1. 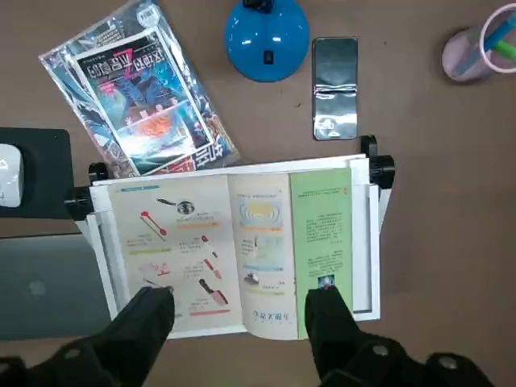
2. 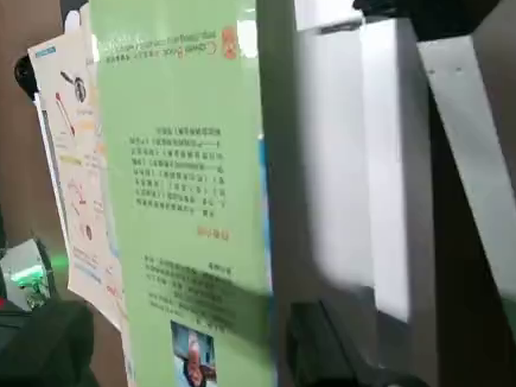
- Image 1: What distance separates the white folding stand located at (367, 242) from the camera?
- It's roughly 18.4 in from the lens.
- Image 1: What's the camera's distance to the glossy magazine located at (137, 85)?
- The camera is 19.8 in from the glossy magazine located at (137, 85).
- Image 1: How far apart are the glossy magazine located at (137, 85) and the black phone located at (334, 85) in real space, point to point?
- My estimate is 12.9 in.
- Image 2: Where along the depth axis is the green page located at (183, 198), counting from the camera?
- Approximately 7.3 in.
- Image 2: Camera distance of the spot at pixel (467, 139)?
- 5.3 in, roughly.
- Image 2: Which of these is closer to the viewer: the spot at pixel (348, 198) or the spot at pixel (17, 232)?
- That would be the spot at pixel (348, 198).
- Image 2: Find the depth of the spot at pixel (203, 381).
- Approximately 8.1 in.
